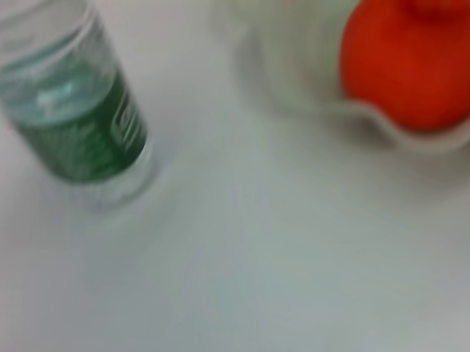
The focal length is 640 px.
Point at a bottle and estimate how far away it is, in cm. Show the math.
Location: (71, 105)
Endpoints: (5, 114), (119, 64)
Apparent size = √((119 - 5)² + (114 - 64)²) = 124 px
Physical size ≈ 5.4 cm
Distance = focal length × physical size / apparent size = 640 × 5.4 / 124 = 27.9 cm
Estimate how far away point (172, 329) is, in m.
0.33
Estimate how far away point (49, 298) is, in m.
0.34
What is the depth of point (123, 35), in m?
0.41
